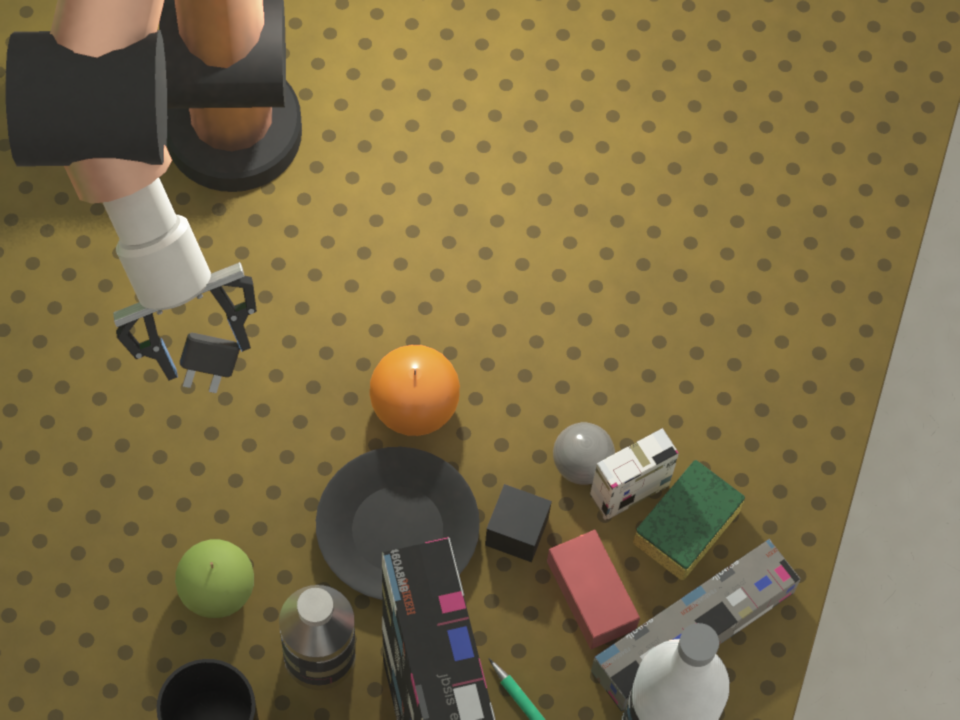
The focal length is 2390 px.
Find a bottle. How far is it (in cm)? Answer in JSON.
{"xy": [680, 679], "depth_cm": 188.8}
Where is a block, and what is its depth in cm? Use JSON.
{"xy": [593, 589], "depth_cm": 213.4}
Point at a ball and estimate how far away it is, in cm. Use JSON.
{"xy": [581, 451], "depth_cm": 216.7}
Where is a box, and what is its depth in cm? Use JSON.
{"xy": [633, 474], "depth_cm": 212.8}
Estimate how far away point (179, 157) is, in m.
2.301
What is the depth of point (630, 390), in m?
2.253
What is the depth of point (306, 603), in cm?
200.6
